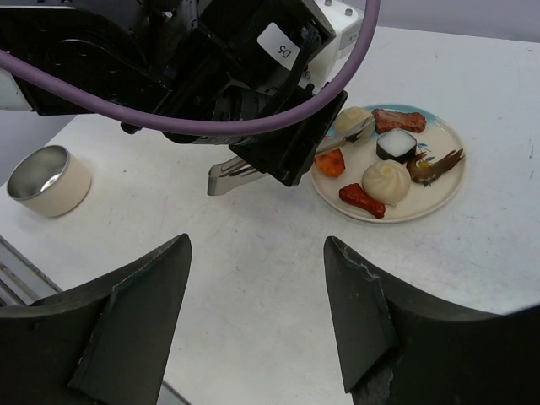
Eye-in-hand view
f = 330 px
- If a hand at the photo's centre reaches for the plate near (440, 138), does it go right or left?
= right
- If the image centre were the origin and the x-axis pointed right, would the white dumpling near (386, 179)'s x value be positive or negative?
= positive
